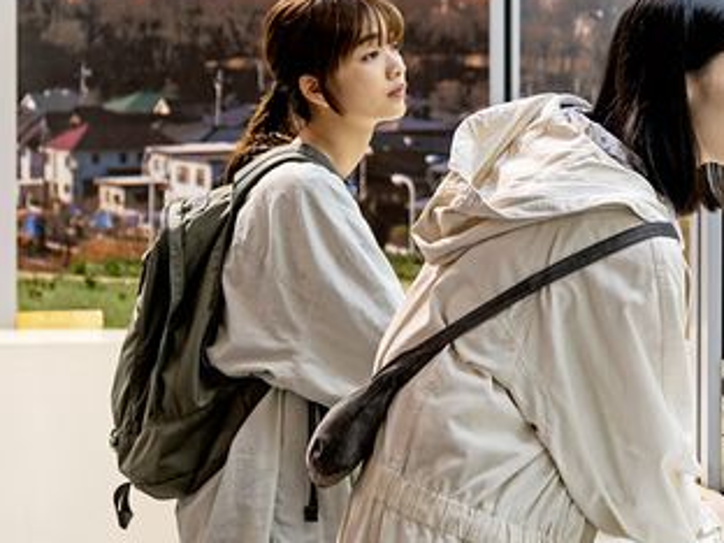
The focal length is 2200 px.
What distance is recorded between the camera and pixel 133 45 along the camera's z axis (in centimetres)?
533

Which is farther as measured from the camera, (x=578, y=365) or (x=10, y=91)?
(x=10, y=91)

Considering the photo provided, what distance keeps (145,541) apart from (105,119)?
1029mm

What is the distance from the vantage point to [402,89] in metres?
3.33

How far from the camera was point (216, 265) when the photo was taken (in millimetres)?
3191

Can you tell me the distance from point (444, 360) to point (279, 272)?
2.19ft

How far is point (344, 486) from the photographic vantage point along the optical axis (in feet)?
10.8

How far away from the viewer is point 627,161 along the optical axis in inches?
99.1

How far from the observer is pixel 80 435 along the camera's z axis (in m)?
5.00

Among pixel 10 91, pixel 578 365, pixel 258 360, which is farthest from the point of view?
pixel 10 91

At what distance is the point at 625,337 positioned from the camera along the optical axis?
7.95 ft

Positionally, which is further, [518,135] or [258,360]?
[258,360]

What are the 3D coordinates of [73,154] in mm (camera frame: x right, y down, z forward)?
(-688, -280, 5297)

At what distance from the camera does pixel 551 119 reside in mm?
2578

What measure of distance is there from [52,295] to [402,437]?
279 centimetres

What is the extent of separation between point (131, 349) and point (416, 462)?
0.83 metres

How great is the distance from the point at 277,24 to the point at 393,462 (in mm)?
997

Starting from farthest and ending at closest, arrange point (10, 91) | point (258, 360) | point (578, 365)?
point (10, 91)
point (258, 360)
point (578, 365)

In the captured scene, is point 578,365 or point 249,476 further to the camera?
point 249,476

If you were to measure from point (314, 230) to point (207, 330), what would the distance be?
215 mm

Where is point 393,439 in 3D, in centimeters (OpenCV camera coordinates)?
(4, 20, 259)

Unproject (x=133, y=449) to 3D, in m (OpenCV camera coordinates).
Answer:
(-0.33, 0.26, 3.25)

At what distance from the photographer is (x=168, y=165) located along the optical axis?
17.5 feet
